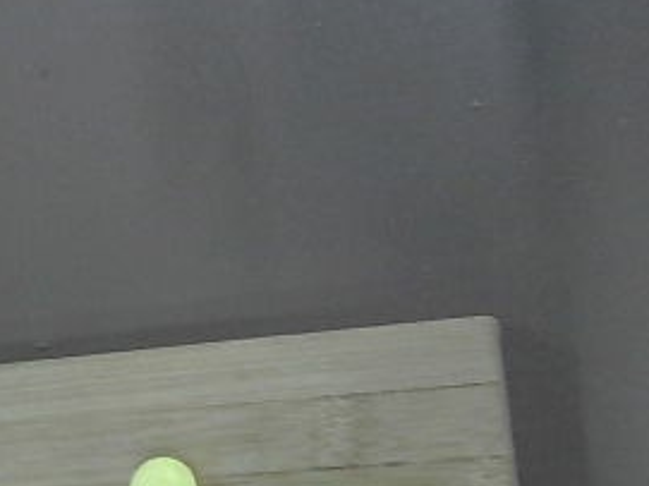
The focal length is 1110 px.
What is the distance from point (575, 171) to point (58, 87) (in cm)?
18.0

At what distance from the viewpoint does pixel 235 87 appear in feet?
1.237

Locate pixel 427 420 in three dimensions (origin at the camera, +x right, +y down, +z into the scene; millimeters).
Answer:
(32, 55, 340)

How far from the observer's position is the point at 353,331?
1.139 feet

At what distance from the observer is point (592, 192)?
35.0cm

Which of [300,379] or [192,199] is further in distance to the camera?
[192,199]

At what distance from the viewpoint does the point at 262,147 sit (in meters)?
0.374

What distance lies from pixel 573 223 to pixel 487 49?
0.063m

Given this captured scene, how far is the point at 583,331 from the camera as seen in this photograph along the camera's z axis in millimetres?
348

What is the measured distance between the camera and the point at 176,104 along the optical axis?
38.1cm

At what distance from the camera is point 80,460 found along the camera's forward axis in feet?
1.192

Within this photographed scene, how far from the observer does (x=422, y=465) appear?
33.9 cm

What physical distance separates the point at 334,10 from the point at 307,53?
0.017 metres

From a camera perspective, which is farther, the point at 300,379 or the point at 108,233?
the point at 108,233

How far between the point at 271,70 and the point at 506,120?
8.1 cm

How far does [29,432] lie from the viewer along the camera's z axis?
36.8cm

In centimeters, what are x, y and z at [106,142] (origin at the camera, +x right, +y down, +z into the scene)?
(-7.5, -3.5, 38.6)

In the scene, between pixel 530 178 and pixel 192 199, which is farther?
pixel 192 199

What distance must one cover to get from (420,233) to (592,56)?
0.079 m

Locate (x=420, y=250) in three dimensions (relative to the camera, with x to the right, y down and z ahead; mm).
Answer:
(31, 2, 360)

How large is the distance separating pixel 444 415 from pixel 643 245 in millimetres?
83
